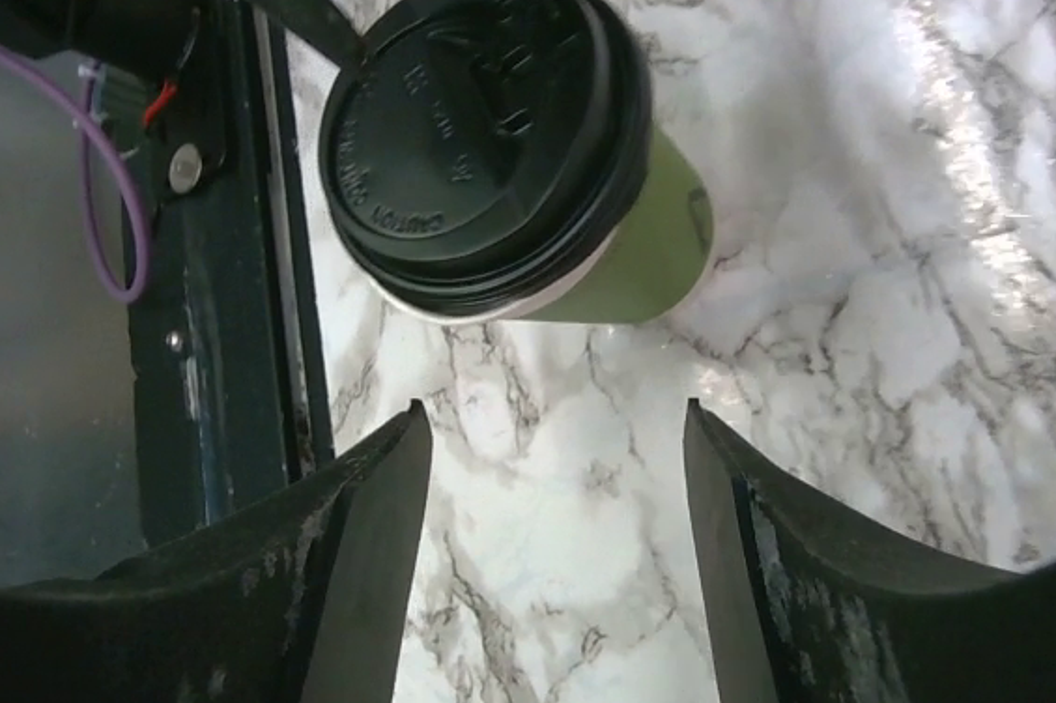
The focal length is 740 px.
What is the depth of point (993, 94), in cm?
22.9
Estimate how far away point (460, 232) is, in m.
0.16
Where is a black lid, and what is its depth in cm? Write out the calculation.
Position in the image: (486, 139)
Edges: (364, 265), (606, 5)
Size in the image = √((606 − 364)² + (265 − 5)²) = 355 px
Physical size ≈ 8.5 cm
Depth = focal length × physical size / size in the image = 740 × 8.5 / 355 = 17.7 cm
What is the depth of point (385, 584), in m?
0.12
